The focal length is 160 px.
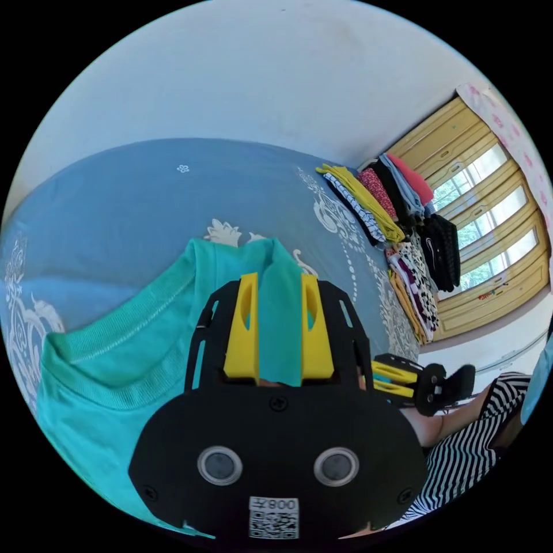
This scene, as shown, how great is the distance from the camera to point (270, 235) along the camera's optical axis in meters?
0.30

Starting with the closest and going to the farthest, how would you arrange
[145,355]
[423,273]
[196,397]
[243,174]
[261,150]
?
1. [196,397]
2. [145,355]
3. [243,174]
4. [261,150]
5. [423,273]

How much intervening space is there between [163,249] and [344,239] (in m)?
0.46

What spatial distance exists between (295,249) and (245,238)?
0.11m

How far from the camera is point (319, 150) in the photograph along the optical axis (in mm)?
657

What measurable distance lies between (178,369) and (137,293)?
9.8 centimetres

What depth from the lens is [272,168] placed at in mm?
401

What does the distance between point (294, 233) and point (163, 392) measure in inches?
13.80

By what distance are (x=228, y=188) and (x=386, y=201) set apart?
0.98 metres

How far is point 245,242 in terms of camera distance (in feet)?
0.86

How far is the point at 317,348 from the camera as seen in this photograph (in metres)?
0.07

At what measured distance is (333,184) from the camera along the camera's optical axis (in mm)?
554

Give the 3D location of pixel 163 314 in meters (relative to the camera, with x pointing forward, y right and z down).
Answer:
(0.150, -0.127, 0.035)

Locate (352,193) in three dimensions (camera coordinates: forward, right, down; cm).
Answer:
(54.0, 29.0, -34.5)

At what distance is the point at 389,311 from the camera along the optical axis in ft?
1.53

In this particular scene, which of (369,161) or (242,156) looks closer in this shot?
(242,156)

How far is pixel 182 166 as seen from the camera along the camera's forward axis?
23.6cm

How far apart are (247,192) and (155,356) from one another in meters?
0.33

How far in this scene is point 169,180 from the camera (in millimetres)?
212

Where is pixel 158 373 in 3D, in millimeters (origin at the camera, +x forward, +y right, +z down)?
(128, -129, 98)

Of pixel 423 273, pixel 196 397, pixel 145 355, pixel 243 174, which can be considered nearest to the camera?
pixel 196 397

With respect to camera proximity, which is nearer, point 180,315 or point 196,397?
point 196,397

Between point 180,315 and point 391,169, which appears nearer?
point 180,315
